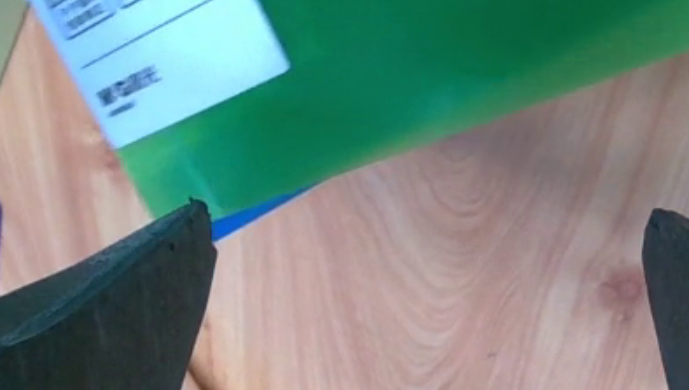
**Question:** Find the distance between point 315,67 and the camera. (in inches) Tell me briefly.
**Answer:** Measured from the camera, point 315,67 is 5.9 in away.

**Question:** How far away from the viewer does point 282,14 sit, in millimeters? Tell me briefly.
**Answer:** The distance between the lens and point 282,14 is 147 mm.

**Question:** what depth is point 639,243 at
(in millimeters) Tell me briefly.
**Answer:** Point 639,243 is at a depth of 179 mm.

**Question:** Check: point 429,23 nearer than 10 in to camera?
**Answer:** yes

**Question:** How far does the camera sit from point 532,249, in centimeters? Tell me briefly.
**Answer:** The camera sees point 532,249 at a depth of 19.7 cm.

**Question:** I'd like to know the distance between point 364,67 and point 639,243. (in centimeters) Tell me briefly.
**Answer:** The vector from point 364,67 to point 639,243 has a length of 8.4 cm.

